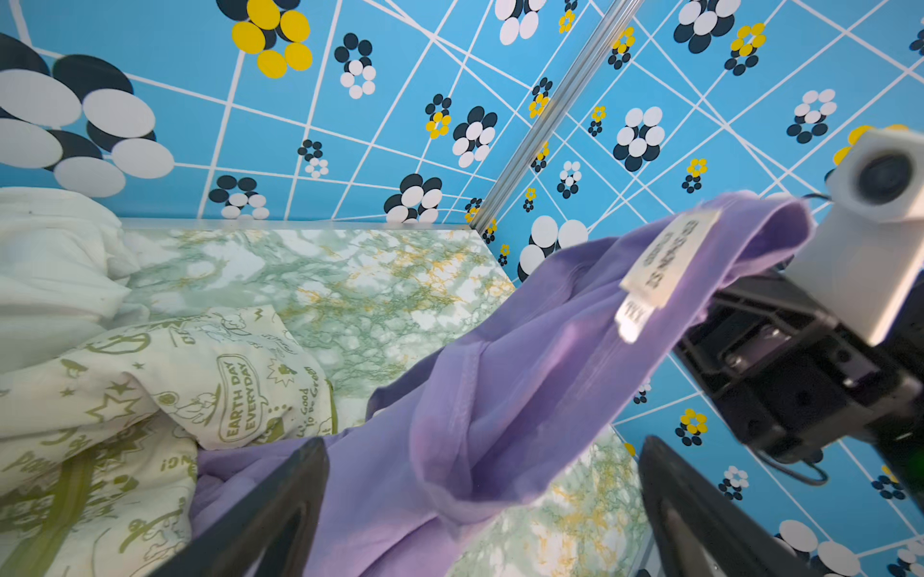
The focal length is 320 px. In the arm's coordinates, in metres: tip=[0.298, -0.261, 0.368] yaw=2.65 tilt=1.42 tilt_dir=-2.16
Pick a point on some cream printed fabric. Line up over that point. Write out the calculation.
Cream printed fabric: pixel (107, 415)
Going straight down, the gripper lands: below the picture
Gap right in the picture ≈ -0.160 m
Gap up in the picture ≈ 0.083 m
Picture right, in the arm's axes = (cos(yaw), sin(yaw)) = (cos(2.65), sin(2.65)) = (-0.882, 0.472)
Picture up, in the arm's axes = (-sin(yaw), cos(yaw)) = (-0.472, -0.882)
Move = gap right × picture right + gap up × picture up = -0.160 × (-0.882, 0.472) + 0.083 × (-0.472, -0.882) = (0.102, -0.149) m
New position = tip + move = (0.298, -0.261) + (0.102, -0.149) = (0.400, -0.410) m
Distance to move = √(0.102² + (-0.149)²) = 0.181 m
Lined up before moving (within 0.02 m)? 0.181 ≥ 0.02, so no
